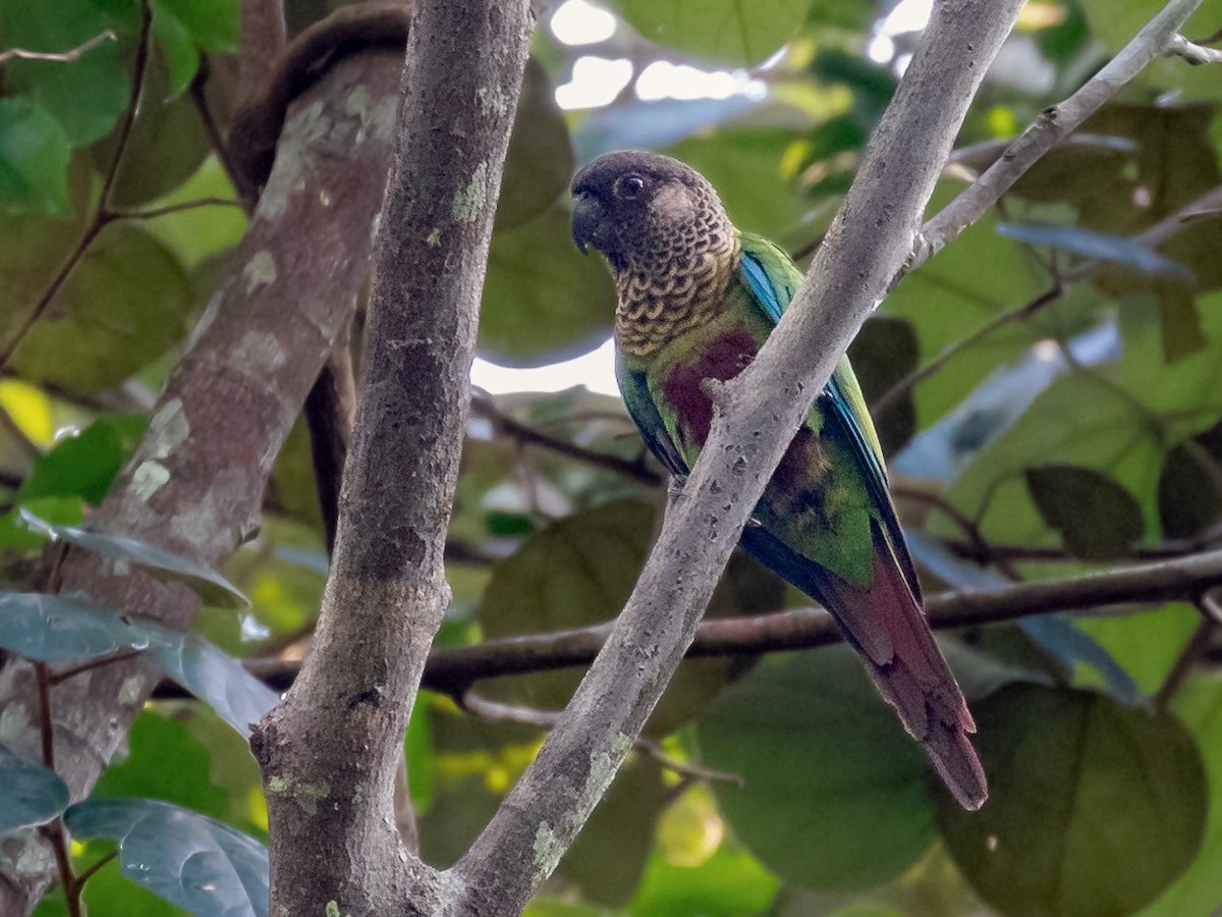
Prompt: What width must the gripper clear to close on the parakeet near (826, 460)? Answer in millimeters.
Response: Somewhere near 57mm.

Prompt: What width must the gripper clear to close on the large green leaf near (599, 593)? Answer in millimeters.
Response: Somewhere near 96mm.

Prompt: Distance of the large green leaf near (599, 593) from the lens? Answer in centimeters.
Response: About 67.7cm.

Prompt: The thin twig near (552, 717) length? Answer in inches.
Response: Roughly 3.5in at its longest.

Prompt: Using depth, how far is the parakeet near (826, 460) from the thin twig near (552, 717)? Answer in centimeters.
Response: Around 12.0cm.

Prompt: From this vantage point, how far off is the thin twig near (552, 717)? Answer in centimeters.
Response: 61.8cm.

